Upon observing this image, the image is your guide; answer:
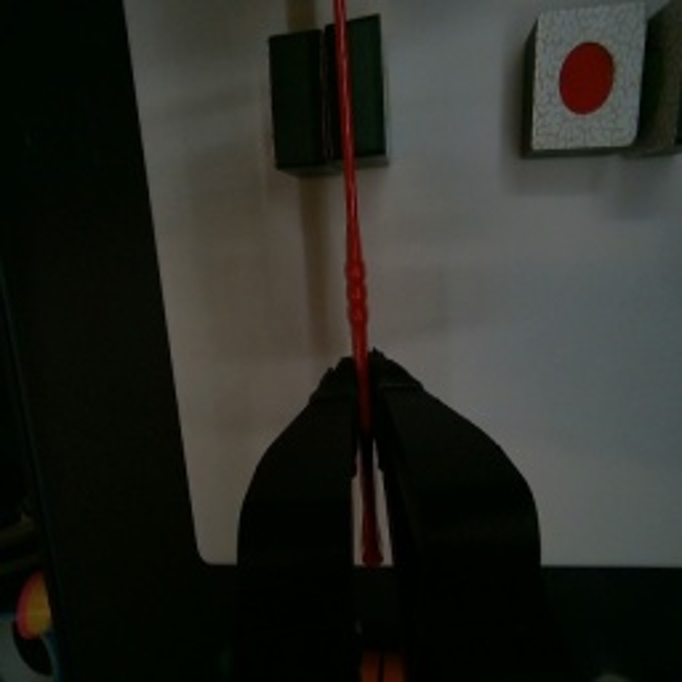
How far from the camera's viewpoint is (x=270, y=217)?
0.199 m

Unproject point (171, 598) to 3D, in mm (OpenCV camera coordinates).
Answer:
(-103, 115, 247)

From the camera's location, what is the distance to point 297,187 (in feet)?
0.639

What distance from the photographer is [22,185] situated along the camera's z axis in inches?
8.51

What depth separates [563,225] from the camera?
181 mm

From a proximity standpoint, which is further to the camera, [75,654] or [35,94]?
[75,654]

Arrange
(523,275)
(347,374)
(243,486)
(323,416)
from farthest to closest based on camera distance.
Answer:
1. (243,486)
2. (523,275)
3. (347,374)
4. (323,416)

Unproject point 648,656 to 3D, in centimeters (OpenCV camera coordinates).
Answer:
(15.3, 11.9, 20.8)

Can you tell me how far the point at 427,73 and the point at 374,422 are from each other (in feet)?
0.407

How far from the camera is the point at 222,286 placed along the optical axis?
0.209m

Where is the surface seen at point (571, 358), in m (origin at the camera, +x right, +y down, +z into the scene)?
(0.104, 0.006, 0.190)

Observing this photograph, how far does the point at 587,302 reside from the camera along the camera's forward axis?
0.605 ft

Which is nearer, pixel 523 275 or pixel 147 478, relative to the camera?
pixel 523 275

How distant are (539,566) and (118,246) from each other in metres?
0.217

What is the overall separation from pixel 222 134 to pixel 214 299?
0.060 metres

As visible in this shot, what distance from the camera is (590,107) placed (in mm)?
151

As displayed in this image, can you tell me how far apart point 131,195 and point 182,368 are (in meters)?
0.070

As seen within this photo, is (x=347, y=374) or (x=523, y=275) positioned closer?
(x=347, y=374)

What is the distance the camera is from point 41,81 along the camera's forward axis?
20.5cm

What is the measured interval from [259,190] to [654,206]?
173 millimetres

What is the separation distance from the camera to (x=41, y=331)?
23.0 cm

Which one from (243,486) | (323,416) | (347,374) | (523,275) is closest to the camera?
(323,416)

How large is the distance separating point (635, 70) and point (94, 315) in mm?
257
